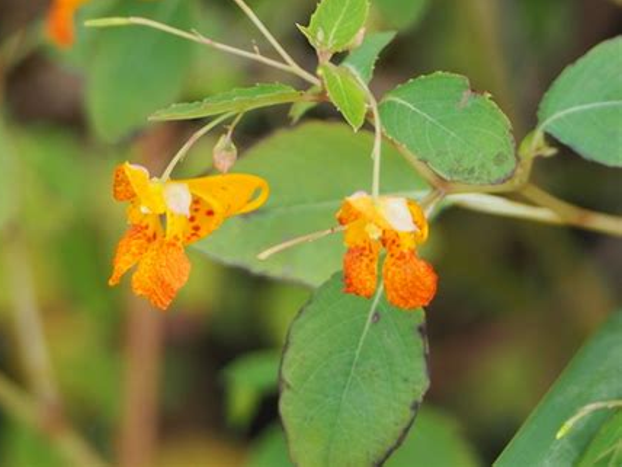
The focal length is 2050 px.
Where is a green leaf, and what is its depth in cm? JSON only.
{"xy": [305, 198], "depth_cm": 38.1}
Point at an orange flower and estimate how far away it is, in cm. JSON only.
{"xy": [178, 224], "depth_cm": 32.9}
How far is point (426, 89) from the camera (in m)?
0.331
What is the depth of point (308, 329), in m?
0.345
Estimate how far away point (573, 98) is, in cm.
35.7
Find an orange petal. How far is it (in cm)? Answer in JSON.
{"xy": [231, 192], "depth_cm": 34.7}
